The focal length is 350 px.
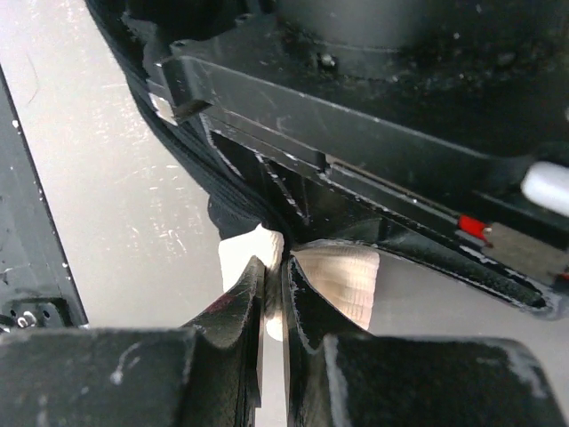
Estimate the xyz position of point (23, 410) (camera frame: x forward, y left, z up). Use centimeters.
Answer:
(3.0, 2.2, -1.7)

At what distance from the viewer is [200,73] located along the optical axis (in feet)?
0.247

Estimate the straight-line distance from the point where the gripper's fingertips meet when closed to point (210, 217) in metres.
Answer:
0.052

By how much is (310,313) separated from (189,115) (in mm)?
58

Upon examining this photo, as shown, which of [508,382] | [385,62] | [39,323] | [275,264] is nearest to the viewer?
[508,382]

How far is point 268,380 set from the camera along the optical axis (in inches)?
8.58

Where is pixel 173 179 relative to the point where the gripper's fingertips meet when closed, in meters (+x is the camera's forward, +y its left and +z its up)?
(0.050, 0.060, 0.041)

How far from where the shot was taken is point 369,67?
56mm

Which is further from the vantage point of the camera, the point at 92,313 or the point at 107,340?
the point at 92,313

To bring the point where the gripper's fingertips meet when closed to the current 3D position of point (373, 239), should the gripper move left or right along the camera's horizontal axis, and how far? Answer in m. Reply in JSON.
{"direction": "right", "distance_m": 0.028}

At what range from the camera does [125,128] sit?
0.661 feet

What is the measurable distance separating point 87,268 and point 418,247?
24.3cm

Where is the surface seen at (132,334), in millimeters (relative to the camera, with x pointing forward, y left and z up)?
(34, 15, -12)

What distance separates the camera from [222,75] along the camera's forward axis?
70 mm

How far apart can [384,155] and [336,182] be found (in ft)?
0.076

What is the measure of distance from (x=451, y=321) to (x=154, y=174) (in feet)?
0.581

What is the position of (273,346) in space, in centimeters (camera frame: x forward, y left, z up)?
(20.8, 0.7, -7.8)

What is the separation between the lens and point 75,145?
0.219 m

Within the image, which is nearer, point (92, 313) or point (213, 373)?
point (213, 373)

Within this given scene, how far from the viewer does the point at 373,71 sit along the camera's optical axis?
57 millimetres

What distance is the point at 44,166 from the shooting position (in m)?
0.234

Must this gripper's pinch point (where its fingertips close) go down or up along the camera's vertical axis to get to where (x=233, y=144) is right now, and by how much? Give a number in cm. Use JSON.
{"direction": "up", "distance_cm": 4.5}

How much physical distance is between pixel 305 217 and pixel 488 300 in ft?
0.314

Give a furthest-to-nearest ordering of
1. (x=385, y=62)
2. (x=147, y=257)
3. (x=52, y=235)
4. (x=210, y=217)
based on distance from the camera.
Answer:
(x=52, y=235) → (x=147, y=257) → (x=210, y=217) → (x=385, y=62)

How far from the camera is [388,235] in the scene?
87mm

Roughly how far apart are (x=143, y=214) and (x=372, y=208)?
0.177 metres

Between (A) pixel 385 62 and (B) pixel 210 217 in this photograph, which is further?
(B) pixel 210 217
